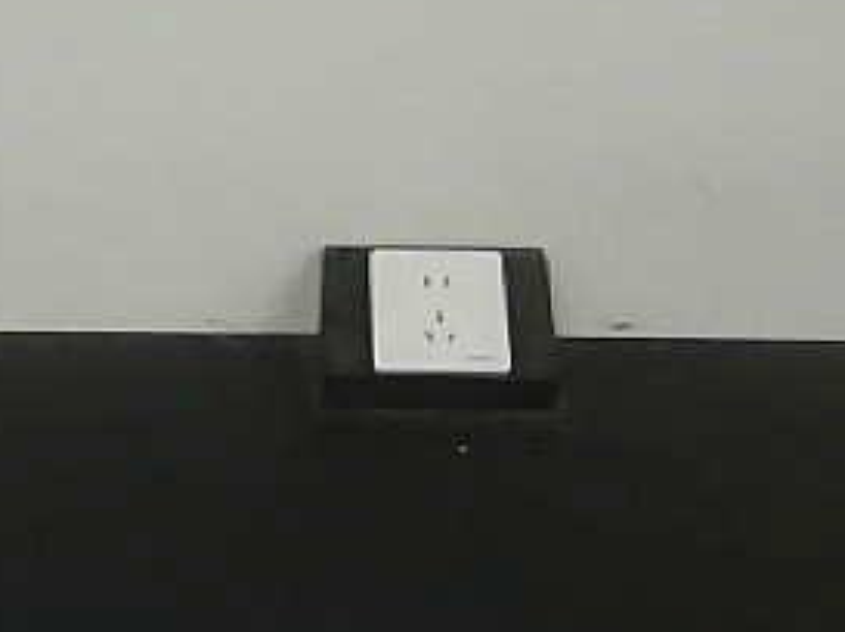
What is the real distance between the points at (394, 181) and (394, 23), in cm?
10.7
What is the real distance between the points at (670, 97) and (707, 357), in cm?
18.0
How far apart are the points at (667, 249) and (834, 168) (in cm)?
11.7
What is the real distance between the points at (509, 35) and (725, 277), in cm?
22.8
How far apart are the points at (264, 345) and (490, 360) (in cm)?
16.5
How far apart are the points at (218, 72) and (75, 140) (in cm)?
10.2
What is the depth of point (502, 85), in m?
0.95
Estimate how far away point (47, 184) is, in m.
0.99
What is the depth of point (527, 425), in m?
0.94
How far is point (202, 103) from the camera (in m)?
0.96
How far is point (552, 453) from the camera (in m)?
0.92
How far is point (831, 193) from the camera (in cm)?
98.5
